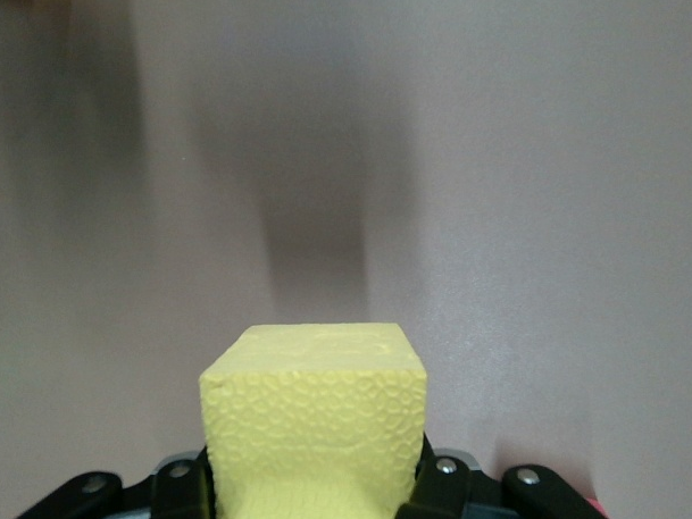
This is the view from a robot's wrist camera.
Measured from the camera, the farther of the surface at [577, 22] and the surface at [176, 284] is the surface at [176, 284].
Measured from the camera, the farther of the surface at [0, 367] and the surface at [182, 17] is the surface at [0, 367].
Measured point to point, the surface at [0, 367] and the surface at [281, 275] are 9.1 inches apart.
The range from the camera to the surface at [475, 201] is 10.7 inches.
